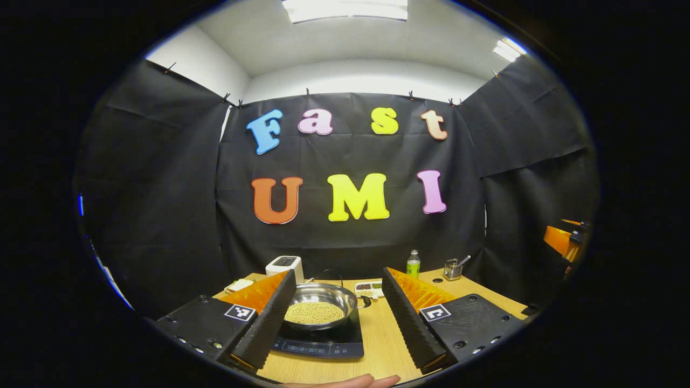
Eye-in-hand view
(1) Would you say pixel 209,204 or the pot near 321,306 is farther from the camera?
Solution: Pixel 209,204.
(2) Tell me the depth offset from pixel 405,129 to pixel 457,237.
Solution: Around -180 mm.
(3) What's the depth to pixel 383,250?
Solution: Around 903 mm.
